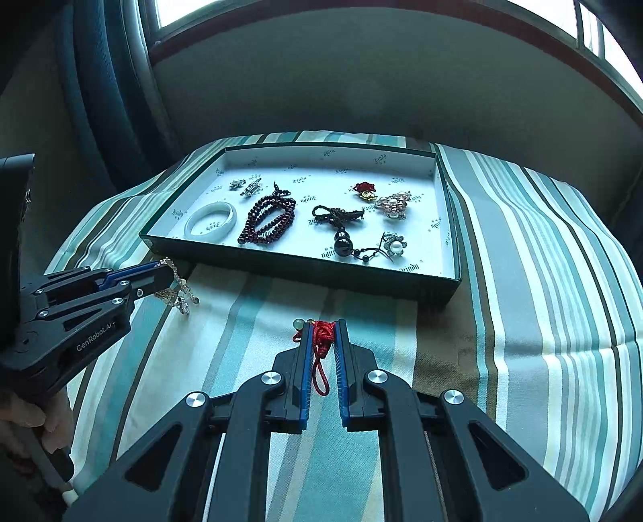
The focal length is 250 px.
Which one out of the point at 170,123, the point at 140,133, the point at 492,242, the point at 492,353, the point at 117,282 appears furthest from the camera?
the point at 170,123

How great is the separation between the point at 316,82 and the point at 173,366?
733 mm

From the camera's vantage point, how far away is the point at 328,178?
1.017 ft

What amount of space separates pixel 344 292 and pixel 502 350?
142 mm

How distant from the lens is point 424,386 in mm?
146

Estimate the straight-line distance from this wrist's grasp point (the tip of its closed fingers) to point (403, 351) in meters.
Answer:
0.068

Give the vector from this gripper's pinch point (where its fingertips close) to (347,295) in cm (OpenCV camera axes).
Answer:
(1.7, -1.5, 7.0)

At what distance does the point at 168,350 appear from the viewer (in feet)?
0.575

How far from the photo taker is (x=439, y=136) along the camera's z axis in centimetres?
60.0

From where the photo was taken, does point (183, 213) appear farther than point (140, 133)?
No

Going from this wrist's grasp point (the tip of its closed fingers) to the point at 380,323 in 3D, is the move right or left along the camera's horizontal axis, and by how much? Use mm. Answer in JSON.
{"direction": "right", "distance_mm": 41}

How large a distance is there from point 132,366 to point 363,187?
0.312m

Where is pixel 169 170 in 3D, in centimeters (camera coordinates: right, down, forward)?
(-39.2, -24.8, 49.3)

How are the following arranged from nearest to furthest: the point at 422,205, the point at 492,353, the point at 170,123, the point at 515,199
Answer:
the point at 492,353
the point at 422,205
the point at 515,199
the point at 170,123

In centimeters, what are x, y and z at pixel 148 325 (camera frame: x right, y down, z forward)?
(-17.4, 5.5, 19.2)

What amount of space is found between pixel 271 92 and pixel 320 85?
152 millimetres

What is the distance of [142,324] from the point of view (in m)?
0.192

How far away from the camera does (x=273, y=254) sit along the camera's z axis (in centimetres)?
18.5

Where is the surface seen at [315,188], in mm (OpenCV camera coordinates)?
(-12, -102, 298)

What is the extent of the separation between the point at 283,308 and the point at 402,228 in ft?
0.468

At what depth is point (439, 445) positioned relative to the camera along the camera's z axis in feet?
0.174

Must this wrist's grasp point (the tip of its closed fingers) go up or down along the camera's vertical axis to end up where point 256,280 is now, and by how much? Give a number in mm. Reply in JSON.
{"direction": "up", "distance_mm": 26}

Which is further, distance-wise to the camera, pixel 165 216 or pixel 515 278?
pixel 165 216

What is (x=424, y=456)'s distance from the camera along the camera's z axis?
41mm

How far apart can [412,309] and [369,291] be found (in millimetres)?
37

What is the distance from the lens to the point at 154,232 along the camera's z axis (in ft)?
0.822

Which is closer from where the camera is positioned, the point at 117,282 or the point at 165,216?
the point at 117,282
